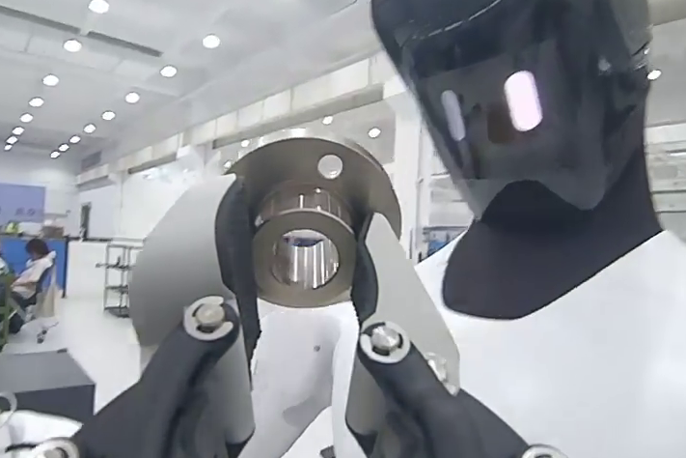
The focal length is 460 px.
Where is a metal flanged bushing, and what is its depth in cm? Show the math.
Location: (311, 193)
Opposite edges: (305, 137), (339, 301)
Span in the image = √((339 − 305)² + (301 − 137)²) = 167 px
Real span ≈ 5.0 cm
Distance = focal length × real span ÷ span in the image = 460 × 5.0 ÷ 167 = 13.8 cm
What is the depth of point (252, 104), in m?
8.859
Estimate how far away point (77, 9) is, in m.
6.665
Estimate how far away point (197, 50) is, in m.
7.683
